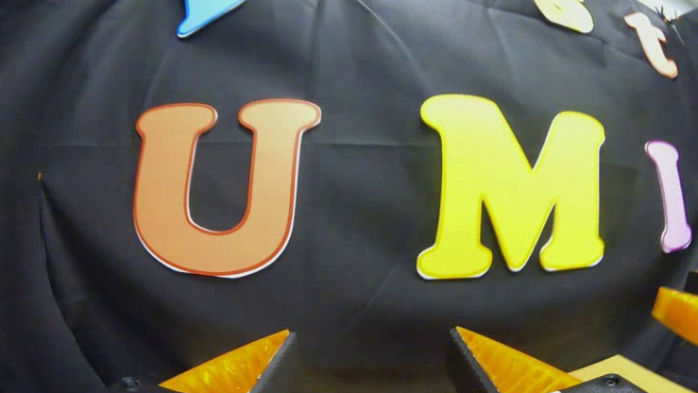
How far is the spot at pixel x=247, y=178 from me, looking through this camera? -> 407 mm, roughly.
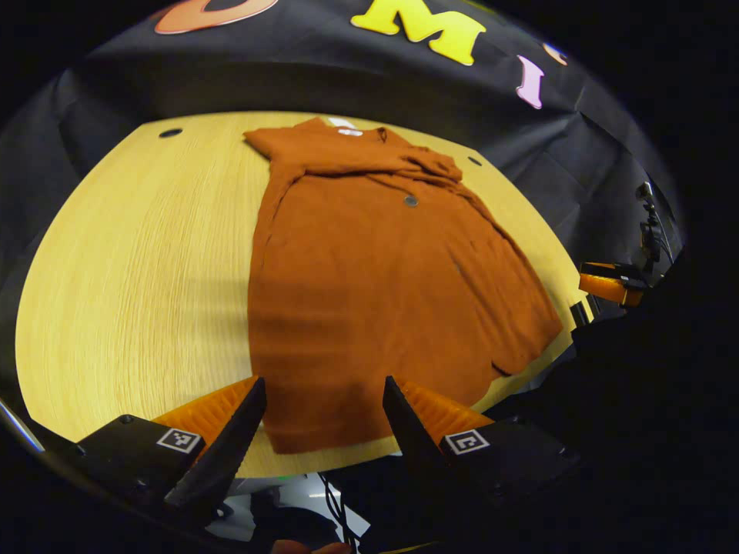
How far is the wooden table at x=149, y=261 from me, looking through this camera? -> 155 mm, roughly.
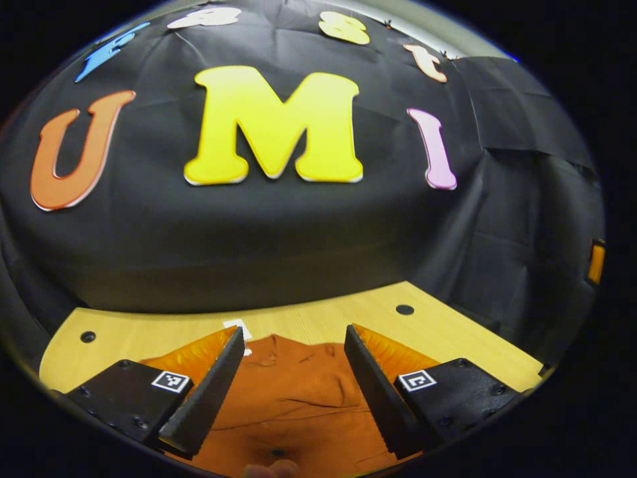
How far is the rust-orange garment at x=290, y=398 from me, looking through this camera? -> 235 mm, roughly.
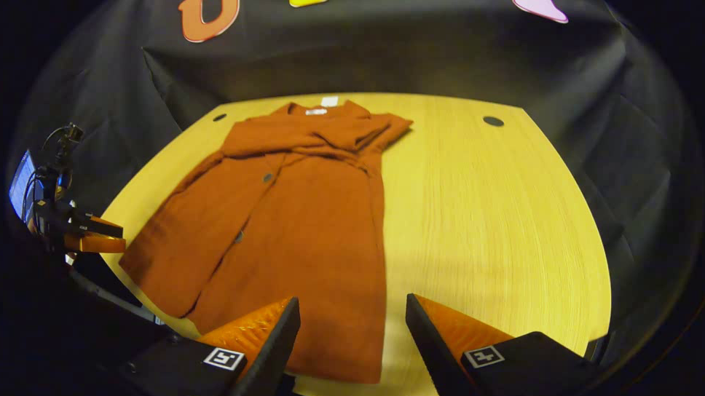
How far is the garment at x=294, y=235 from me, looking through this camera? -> 287 mm, roughly.
